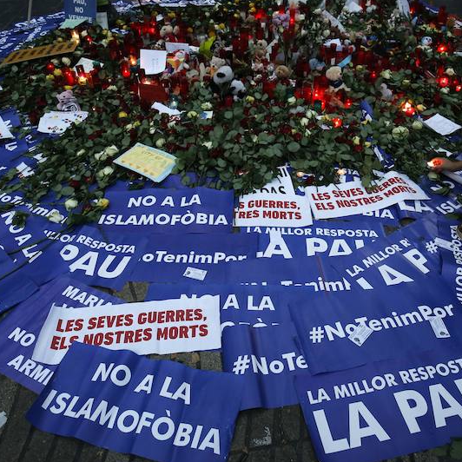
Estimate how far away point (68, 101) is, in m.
3.844
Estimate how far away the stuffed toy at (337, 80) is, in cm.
398.4
